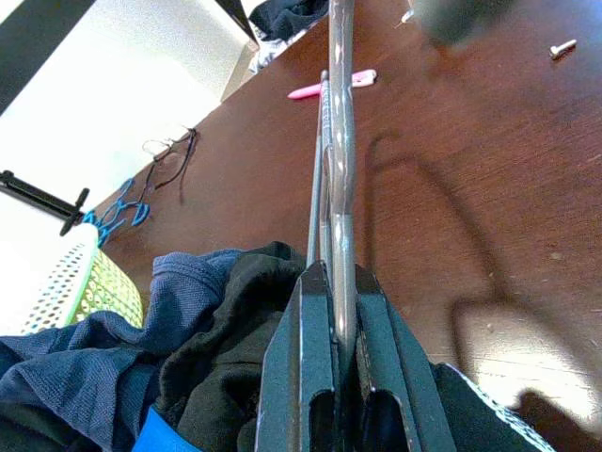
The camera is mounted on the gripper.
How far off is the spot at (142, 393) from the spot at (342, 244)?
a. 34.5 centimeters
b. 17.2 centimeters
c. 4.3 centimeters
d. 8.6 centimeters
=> b.
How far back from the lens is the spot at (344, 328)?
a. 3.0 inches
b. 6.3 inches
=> a.
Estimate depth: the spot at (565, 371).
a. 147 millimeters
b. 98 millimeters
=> a.
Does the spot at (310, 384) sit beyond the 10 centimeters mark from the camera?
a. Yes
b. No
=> b.
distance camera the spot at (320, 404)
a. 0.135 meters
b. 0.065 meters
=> b.
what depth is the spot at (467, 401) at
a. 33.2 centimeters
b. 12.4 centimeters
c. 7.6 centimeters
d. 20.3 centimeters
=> c.
